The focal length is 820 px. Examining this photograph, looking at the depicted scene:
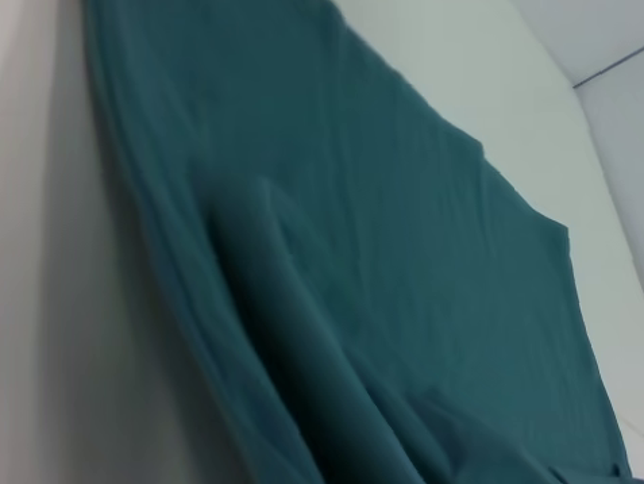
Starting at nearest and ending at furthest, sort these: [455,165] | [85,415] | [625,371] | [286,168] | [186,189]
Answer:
[85,415]
[186,189]
[286,168]
[455,165]
[625,371]

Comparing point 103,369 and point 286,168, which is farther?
point 286,168

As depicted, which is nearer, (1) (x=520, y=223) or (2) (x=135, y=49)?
(2) (x=135, y=49)

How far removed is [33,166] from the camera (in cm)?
25.9

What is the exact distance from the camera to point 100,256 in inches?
10.49

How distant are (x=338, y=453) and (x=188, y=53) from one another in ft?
0.601

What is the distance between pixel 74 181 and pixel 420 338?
221 millimetres

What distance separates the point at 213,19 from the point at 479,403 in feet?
0.816

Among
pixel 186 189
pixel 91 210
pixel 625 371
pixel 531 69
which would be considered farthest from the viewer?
pixel 531 69

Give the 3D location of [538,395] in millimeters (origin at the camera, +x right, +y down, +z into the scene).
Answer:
(143, 101, 544)

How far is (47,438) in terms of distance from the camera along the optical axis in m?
0.223

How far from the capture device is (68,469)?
8.82 inches

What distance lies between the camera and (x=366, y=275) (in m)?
0.412

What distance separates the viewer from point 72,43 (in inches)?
11.84

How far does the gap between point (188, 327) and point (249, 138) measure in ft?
0.391

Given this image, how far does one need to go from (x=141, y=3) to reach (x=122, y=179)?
97 mm

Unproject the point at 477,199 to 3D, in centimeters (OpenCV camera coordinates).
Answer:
(11.5, -3.2, 60.9)

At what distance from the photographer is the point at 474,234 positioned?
22.48 inches

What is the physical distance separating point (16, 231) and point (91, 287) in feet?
0.092

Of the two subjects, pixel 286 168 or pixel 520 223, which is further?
pixel 520 223

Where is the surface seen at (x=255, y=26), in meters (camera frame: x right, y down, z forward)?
(-0.034, -0.112, 0.429)

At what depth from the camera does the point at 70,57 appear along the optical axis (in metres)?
0.297

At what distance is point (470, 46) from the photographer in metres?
0.789
